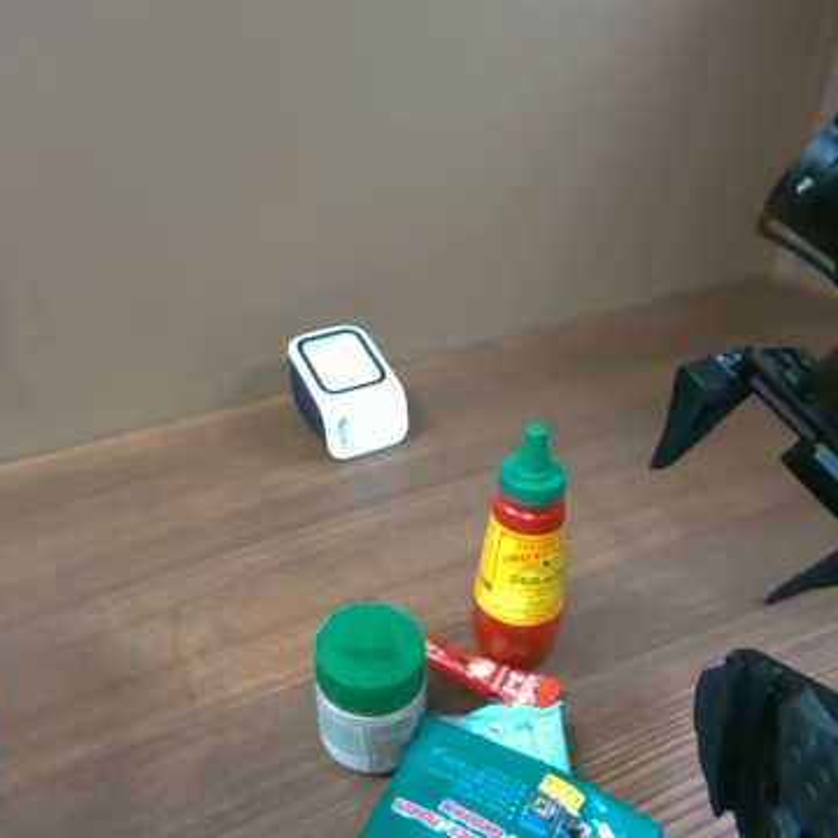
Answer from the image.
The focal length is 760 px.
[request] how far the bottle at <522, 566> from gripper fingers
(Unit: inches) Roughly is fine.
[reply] 16 inches.
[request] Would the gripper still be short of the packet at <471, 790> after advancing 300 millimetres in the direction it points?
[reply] No.
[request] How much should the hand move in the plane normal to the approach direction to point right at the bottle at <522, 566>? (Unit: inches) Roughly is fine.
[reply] 4 inches right and 9 inches down.
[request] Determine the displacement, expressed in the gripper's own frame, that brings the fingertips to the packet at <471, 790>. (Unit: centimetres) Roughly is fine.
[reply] 6 centimetres right, 27 centimetres down and 20 centimetres forward.
